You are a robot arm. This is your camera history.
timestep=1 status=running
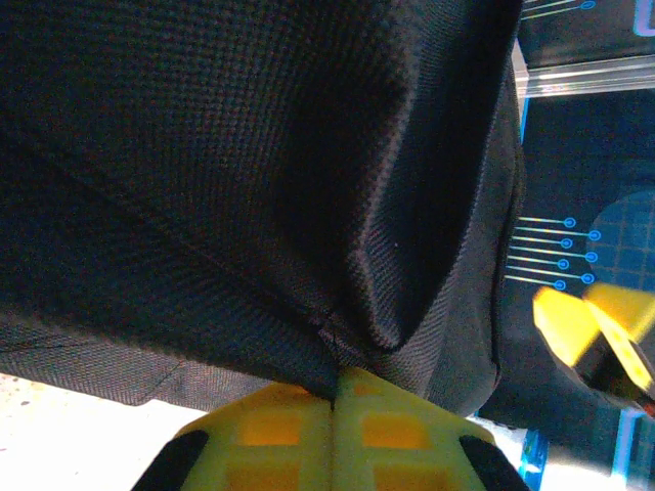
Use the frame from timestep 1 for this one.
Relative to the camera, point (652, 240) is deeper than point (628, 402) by 34.6 centimetres.
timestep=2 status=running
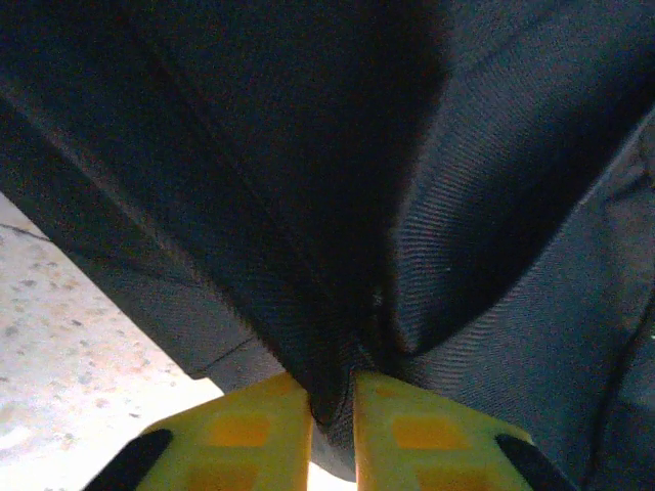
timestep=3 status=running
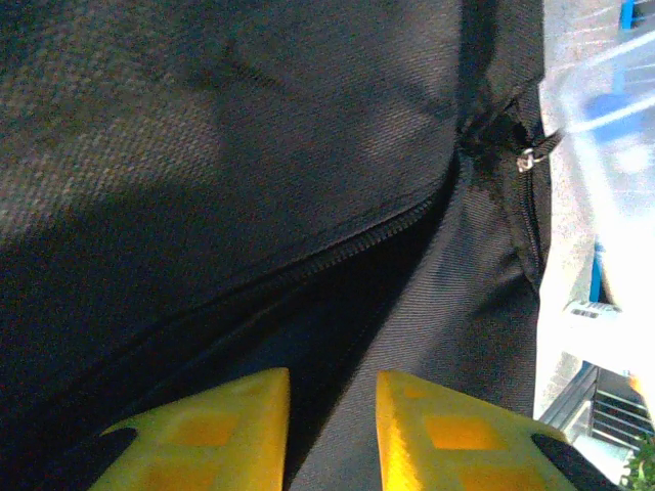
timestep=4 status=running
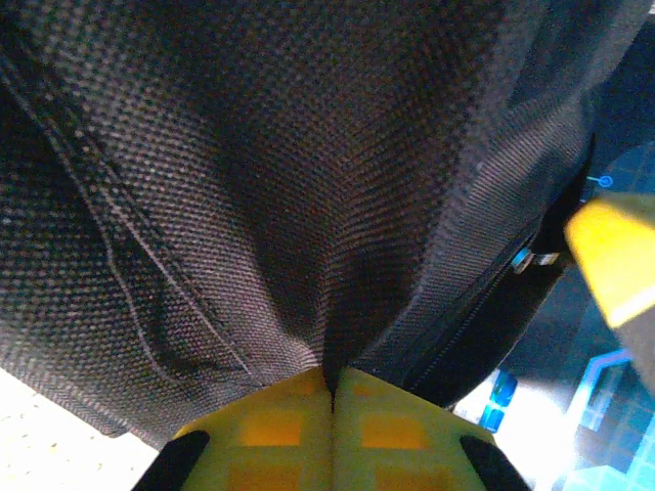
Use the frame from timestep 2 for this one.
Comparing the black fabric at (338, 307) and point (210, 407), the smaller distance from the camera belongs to point (210, 407).
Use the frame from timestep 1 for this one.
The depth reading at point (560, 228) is 69.9 centimetres.
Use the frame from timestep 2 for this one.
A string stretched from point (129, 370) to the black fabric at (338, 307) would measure 9.8 centimetres.
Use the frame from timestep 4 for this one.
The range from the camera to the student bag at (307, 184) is 8.8 centimetres.
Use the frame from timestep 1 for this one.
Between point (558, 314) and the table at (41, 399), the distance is 35.0 centimetres.
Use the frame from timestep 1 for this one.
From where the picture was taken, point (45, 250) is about 4.7 centimetres away.
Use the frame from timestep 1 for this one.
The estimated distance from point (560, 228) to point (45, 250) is 79.0 centimetres.
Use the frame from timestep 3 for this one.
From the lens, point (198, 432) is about 6.6 centimetres away.
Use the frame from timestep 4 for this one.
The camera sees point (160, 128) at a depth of 7.2 centimetres.
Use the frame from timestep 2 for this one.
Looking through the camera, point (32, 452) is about 13.0 centimetres away.
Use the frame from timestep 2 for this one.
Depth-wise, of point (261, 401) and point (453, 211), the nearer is point (261, 401).
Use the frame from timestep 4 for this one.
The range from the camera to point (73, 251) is 7.4 centimetres.
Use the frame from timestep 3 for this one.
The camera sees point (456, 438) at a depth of 7.0 centimetres.
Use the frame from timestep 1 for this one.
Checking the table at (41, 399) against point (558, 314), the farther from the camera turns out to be point (558, 314).
